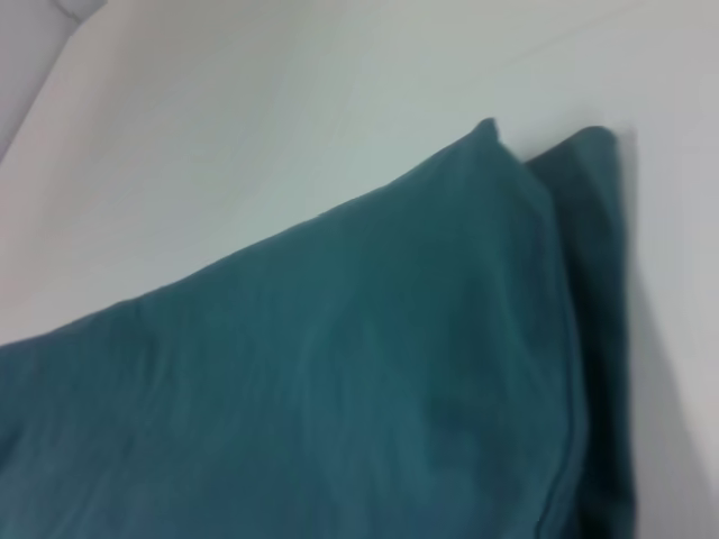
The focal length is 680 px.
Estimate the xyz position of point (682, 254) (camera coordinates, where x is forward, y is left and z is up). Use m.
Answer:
(0.249, -0.115, 0.007)

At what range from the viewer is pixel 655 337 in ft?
0.781

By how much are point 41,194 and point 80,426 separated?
0.427 m

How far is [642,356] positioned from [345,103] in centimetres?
28.1

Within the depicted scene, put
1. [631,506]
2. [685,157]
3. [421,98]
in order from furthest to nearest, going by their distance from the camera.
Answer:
1. [421,98]
2. [685,157]
3. [631,506]

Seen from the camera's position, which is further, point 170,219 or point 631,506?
point 170,219

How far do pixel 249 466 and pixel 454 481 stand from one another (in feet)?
0.374

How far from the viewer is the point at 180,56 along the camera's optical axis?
0.723 metres

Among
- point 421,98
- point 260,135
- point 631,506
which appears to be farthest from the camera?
point 260,135

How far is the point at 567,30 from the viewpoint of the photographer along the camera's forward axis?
0.352m

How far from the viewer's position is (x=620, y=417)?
0.231 m

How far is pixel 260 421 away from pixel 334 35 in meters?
0.317

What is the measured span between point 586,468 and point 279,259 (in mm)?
217

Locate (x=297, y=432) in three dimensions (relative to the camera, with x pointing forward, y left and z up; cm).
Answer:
(31.2, 3.1, -7.3)

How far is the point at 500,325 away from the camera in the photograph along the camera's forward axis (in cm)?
27.0

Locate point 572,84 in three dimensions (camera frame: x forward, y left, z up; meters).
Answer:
(0.328, -0.099, 0.090)

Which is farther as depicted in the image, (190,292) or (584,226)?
(190,292)

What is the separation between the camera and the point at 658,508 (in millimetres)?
211

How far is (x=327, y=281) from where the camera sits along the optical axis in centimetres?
35.2

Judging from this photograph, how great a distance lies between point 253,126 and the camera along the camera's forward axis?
52.4cm

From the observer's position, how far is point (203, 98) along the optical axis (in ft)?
2.026

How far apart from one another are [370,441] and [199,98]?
1.448ft

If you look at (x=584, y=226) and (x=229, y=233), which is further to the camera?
(x=229, y=233)
